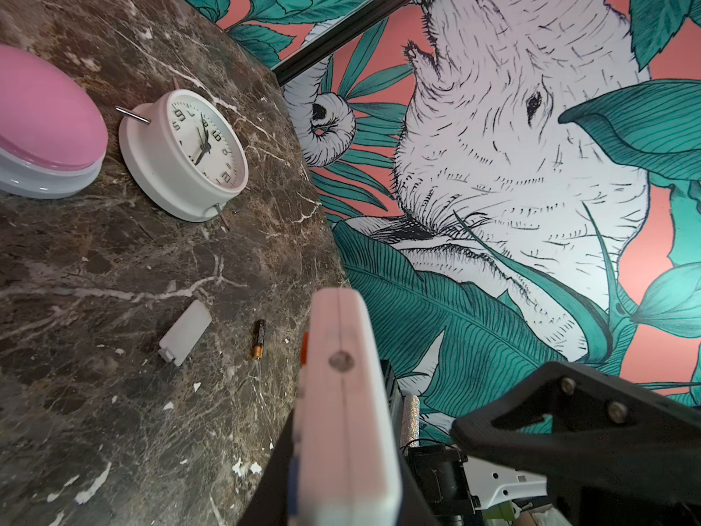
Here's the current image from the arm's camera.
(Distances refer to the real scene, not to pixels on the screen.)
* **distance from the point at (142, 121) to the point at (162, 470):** 0.253 m
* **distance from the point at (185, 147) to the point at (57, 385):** 0.191 m
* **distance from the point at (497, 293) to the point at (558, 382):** 0.579 m
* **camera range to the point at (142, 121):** 0.232 m
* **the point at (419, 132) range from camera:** 0.668 m
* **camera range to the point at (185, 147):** 0.257 m
